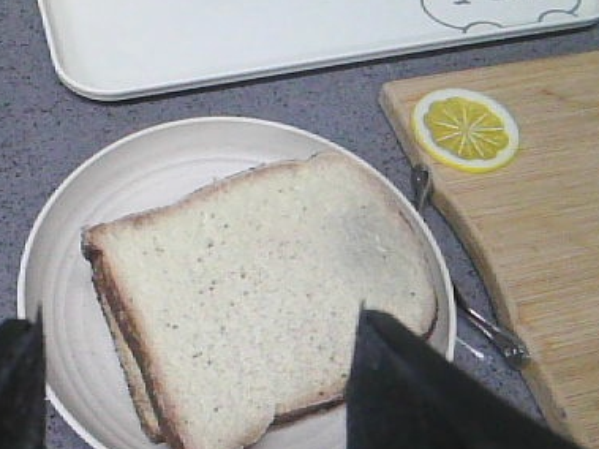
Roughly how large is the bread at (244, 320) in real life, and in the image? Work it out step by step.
True size: about 15.3 cm
Endpoints: (123, 364), (427, 256)
Size in pixels = sqrt((427 - 123)^2 + (364 - 256)^2) = 323 px
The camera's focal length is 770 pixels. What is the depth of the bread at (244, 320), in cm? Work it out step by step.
Distance = focal length * true size / size in pixels = 770 * 15.3 / 323 = 36.5 cm
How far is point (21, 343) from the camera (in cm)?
10.2
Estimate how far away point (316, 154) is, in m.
0.401
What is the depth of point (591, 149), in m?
0.434
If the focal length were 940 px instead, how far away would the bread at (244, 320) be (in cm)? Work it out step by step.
Distance = focal length * true size / size in pixels = 940 * 15.3 / 323 = 44.5 cm
